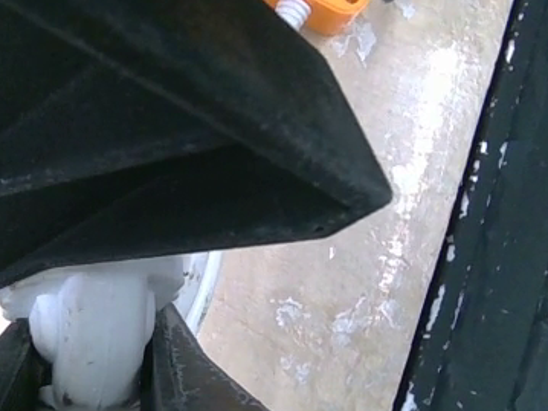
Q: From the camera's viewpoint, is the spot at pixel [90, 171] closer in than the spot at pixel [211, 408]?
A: Yes
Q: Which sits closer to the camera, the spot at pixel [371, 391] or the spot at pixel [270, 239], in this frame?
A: The spot at pixel [270, 239]
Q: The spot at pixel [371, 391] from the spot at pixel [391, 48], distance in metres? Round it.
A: About 0.15 m
